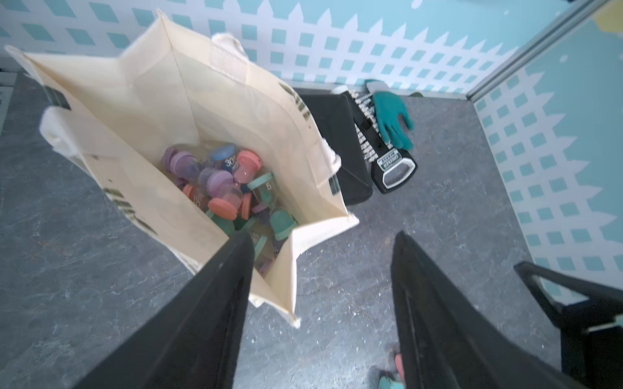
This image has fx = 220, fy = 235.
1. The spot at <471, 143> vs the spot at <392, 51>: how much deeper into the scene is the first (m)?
About 0.262 m
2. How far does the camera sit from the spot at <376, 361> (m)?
About 0.385 m
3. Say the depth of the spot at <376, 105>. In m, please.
About 0.563 m
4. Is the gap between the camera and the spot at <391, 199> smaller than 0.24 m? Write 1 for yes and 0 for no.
0
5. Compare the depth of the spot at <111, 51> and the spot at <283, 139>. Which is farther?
The spot at <111, 51>
